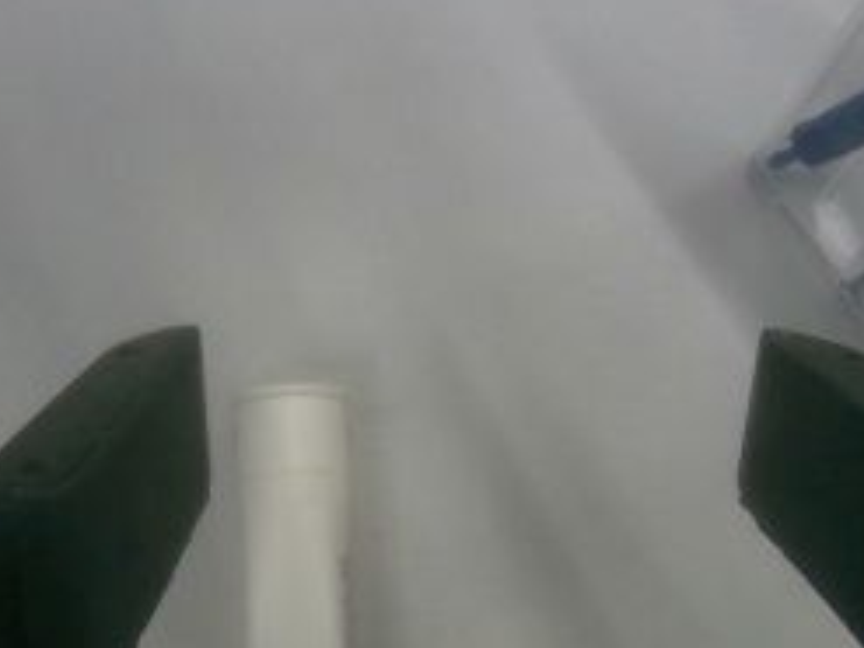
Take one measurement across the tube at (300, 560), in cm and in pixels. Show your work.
Actual size ≈ 2.0 cm
Edge pixels: (246, 560), (344, 560)
Apparent size = 344 - 246 = 98 px
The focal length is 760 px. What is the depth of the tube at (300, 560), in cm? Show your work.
Distance from the camera = focal length · actual size / apparent size = 760 · 2.0 / 98 = 15.5 cm
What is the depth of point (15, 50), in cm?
22.5
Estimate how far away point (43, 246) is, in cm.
20.3
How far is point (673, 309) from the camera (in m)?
0.188
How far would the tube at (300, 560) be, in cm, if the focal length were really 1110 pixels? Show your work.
Distance from the camera = focal length · actual size / apparent size = 1110 · 2.0 / 98 = 22.7 cm
